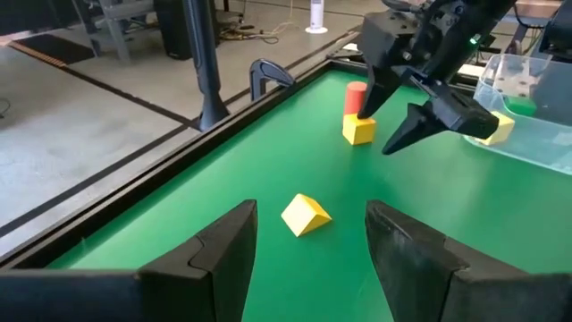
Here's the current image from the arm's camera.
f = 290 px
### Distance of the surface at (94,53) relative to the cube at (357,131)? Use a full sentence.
The distance separating the cube at (357,131) and the surface at (94,53) is roughly 3.94 m.

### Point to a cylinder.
(357,92)

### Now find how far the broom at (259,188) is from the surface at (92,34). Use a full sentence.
No broom in view, so I can't say.

